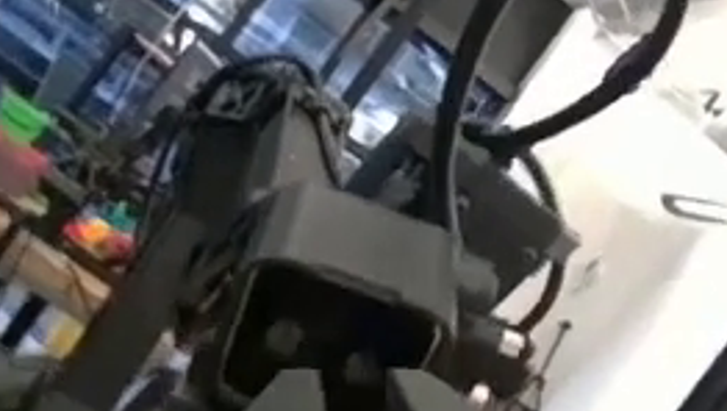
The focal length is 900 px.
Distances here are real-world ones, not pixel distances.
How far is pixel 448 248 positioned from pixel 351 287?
3.1cm

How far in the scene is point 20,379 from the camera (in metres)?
0.192

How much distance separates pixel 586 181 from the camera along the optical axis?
500.9 cm

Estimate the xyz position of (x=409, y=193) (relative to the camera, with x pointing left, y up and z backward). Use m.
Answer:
(-0.012, 0.003, -0.257)

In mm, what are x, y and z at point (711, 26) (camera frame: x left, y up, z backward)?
(-1513, 780, -4141)

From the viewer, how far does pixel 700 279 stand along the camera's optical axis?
14.113 ft

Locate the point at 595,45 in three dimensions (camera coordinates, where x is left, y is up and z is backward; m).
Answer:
(-1.210, 0.839, -4.951)

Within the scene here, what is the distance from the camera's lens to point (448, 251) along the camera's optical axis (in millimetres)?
212

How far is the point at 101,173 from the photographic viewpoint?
204.1 centimetres

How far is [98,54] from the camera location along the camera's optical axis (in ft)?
14.837

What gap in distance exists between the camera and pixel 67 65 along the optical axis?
14.761 ft

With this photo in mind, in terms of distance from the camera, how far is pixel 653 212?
4.632 m

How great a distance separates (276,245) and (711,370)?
0.510 meters

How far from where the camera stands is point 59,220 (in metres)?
1.836
